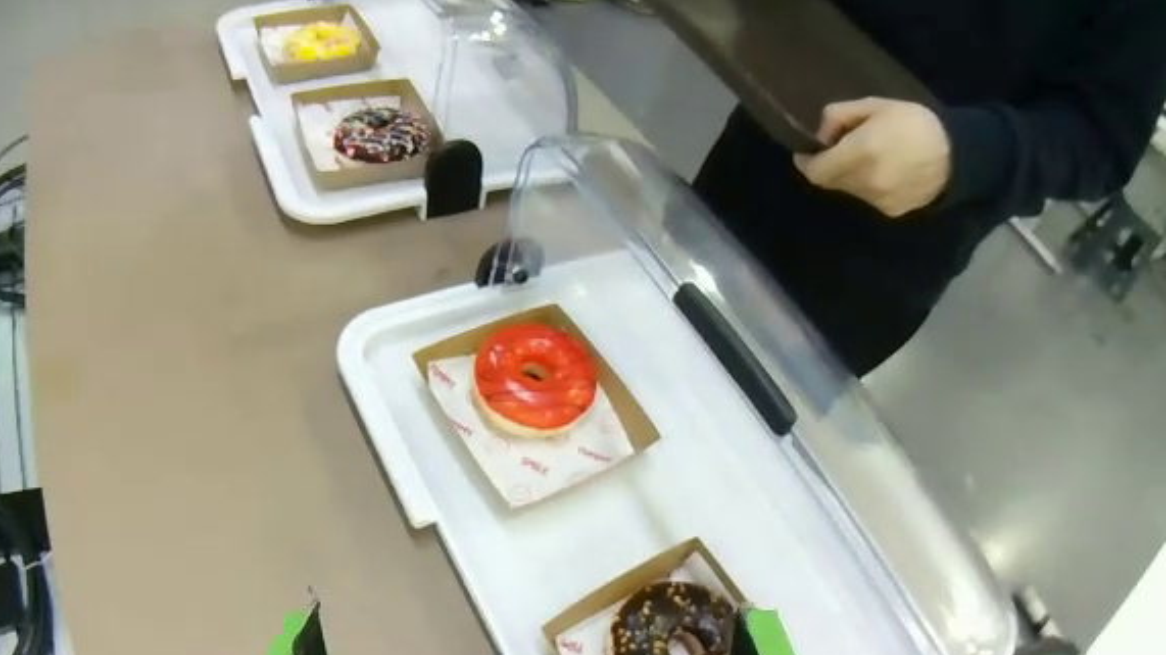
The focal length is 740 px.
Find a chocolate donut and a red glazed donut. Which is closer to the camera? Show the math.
Chocolate donut: pixel (664, 615), depth ~ 43.9 cm
Red glazed donut: pixel (538, 384), depth ~ 52.2 cm
Compare the depths: 43.9 < 52.2
Closer: chocolate donut
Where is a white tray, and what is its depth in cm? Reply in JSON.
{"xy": [719, 478], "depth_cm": 54.0}
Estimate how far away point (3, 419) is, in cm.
63.2
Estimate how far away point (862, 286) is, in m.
0.722
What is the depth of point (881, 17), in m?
0.540
